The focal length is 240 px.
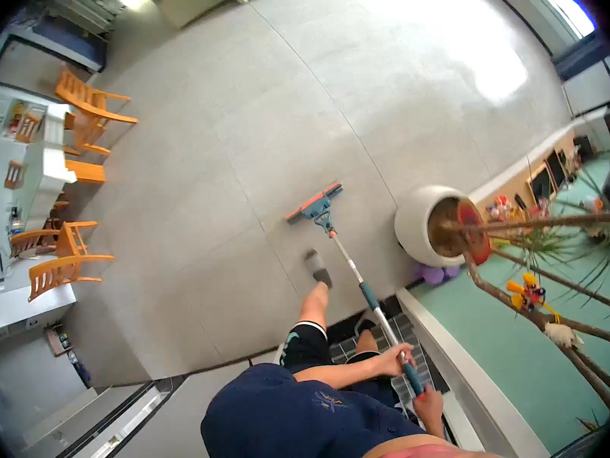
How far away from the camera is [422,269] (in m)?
1.166

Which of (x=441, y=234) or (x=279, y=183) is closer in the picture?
(x=441, y=234)

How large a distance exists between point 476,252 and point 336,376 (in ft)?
2.129

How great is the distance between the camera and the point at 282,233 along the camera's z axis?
4.825 ft

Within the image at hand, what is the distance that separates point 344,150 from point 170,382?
2.525 m

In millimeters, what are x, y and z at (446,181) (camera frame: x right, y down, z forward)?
(867, -293, 1226)

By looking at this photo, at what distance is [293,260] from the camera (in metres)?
1.504

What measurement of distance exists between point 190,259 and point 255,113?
3.719 ft

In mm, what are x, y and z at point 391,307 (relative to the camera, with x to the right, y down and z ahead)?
(895, 804, 2214)

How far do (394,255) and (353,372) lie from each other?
0.945 m

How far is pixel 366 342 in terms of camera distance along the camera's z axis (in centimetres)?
111.0

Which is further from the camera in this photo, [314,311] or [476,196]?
[476,196]

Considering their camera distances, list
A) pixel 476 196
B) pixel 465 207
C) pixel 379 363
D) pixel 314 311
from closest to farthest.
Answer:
pixel 379 363, pixel 465 207, pixel 314 311, pixel 476 196

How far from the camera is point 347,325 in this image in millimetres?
1411

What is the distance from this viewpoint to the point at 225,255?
155.0 centimetres

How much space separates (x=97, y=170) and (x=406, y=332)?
299.3 centimetres

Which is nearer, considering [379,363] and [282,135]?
[379,363]

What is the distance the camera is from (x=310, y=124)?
53.64 inches

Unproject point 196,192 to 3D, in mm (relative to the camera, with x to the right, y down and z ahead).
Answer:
(-761, -263, 1509)

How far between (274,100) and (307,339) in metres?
1.377

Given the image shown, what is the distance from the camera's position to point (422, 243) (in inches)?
38.87

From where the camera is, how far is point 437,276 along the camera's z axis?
112.8 centimetres

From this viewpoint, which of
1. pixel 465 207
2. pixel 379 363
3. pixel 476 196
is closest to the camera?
pixel 379 363
